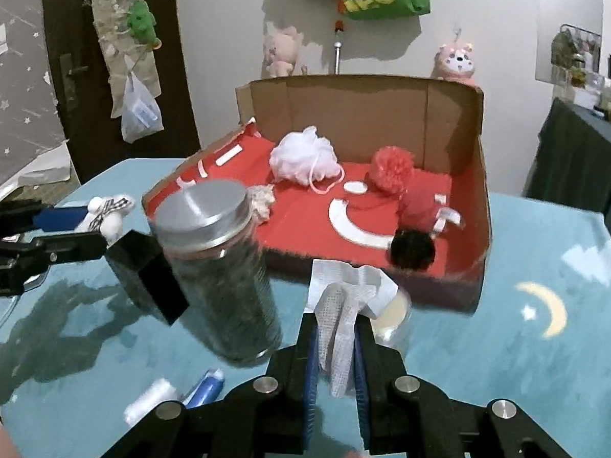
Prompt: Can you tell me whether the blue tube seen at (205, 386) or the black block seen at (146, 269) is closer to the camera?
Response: blue tube

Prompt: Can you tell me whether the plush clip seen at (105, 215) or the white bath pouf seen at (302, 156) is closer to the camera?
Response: plush clip

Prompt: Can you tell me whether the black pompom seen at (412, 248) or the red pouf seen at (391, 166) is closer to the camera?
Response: black pompom

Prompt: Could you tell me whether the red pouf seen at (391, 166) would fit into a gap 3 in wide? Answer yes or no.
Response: yes

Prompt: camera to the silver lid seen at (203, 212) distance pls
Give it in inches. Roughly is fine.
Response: 6

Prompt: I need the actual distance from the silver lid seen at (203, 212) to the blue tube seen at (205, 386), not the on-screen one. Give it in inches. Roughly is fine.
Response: 5

